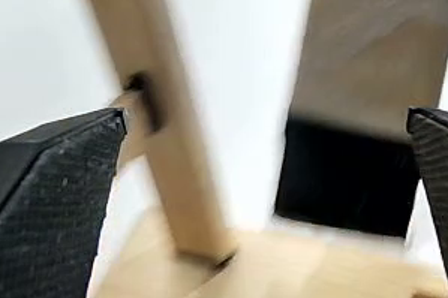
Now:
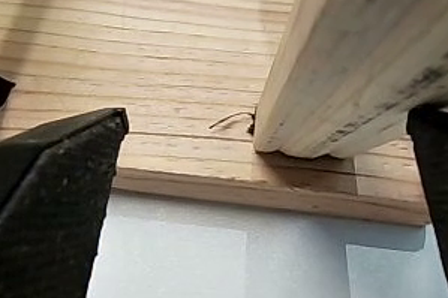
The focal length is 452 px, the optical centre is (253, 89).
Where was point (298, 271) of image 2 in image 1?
out of view
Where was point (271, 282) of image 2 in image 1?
out of view
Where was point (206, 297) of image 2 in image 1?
out of view
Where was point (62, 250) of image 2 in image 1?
on the gripper
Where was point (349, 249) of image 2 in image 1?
out of view
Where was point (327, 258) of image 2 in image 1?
out of view
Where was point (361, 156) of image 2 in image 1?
out of view
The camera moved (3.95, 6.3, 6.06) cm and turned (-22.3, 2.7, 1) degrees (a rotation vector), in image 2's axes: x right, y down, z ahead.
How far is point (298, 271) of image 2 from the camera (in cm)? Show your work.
In image 1: out of view, so can't triangulate
Depth by eye ~ 16.7 cm
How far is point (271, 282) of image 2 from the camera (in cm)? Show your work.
In image 1: out of view, so can't triangulate
Depth by eye ~ 16.5 cm
